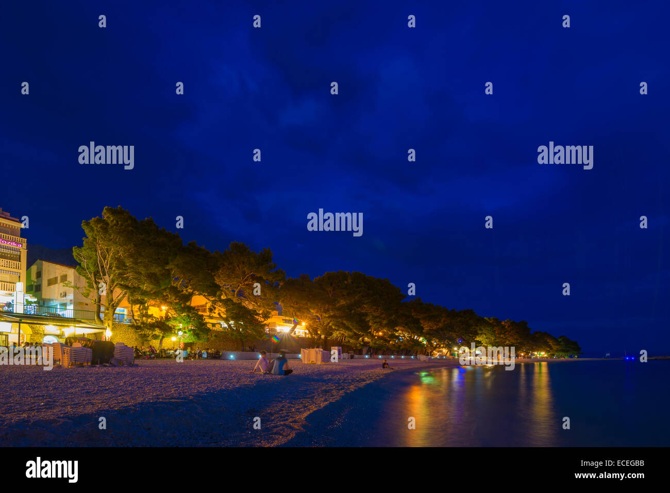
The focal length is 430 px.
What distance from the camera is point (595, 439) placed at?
47.2 feet

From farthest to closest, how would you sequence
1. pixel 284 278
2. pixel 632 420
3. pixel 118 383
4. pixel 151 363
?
pixel 284 278, pixel 151 363, pixel 632 420, pixel 118 383

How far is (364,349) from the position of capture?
193 feet

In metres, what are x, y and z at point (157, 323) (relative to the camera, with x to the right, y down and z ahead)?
(-13.21, 5.73, 32.12)

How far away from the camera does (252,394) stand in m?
13.7

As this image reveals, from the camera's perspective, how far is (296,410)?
503 inches

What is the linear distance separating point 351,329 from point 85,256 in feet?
89.0

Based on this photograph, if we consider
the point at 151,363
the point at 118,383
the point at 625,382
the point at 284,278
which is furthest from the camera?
the point at 625,382

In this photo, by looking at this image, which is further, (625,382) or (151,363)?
(625,382)

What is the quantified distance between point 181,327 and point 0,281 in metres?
19.0

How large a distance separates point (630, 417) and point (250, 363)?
70.7 ft

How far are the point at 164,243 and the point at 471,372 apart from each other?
34.9 m

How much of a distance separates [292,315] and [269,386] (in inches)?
1254

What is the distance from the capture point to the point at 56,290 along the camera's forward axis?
4278 centimetres

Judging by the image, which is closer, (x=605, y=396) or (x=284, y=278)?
(x=605, y=396)

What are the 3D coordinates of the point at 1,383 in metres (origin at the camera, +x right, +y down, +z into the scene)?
(-9.33, 3.84, 12.05)

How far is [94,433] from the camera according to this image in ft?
23.9

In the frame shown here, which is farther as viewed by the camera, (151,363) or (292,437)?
(151,363)

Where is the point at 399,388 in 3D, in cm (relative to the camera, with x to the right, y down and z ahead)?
(364, 807, 2441)

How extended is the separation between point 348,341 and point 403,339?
57.4 ft

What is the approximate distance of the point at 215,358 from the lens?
117 feet

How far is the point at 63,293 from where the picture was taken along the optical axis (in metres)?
41.8

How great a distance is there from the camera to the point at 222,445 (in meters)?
8.45
